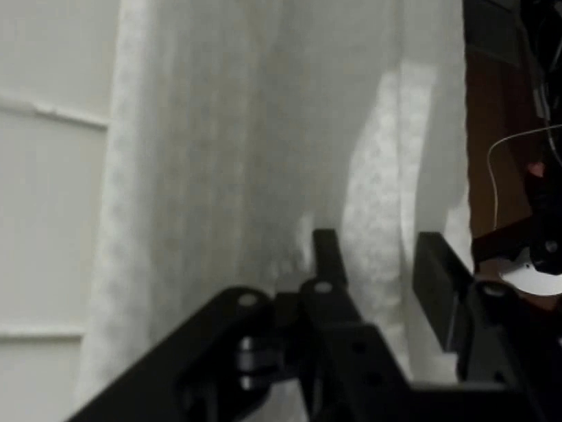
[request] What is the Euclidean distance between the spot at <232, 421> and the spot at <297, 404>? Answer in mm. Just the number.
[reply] 53
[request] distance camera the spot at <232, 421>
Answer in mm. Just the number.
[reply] 112
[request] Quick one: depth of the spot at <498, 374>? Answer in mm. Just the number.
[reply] 100
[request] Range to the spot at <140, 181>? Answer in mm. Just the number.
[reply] 145
